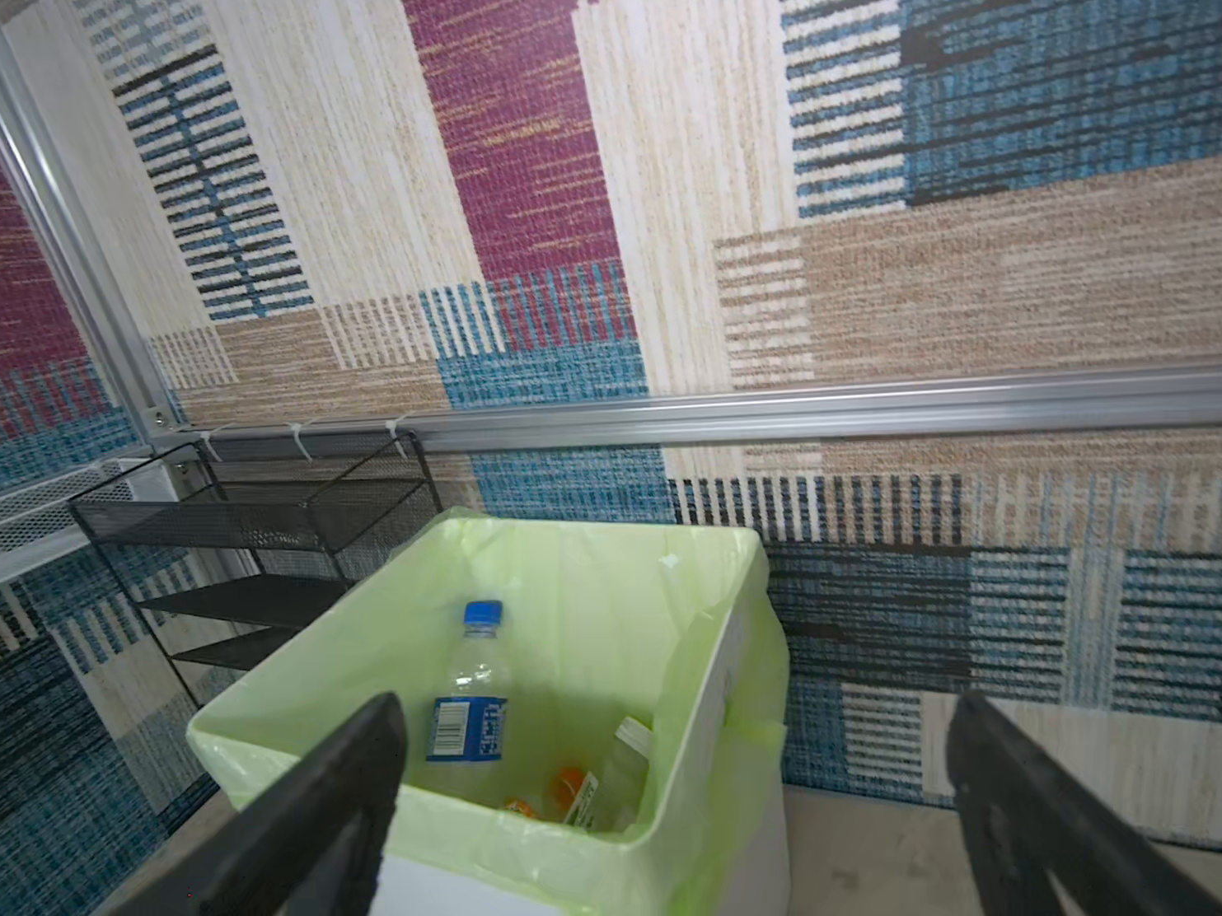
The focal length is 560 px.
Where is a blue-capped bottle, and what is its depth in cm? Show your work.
Pixel: (470, 712)
Edge pixels: (444, 694), (507, 705)
Size in the image = sqrt((507 - 444)^2 + (705 - 694)^2) = 64 px
Actual size: about 4.9 cm
Distance from the camera = focal length * actual size / size in the image = 560 * 4.9 / 64 = 42.9 cm
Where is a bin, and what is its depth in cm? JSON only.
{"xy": [641, 629], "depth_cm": 44.6}
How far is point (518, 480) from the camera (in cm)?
56.6
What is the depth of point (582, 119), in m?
0.410
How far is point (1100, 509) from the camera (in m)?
0.410
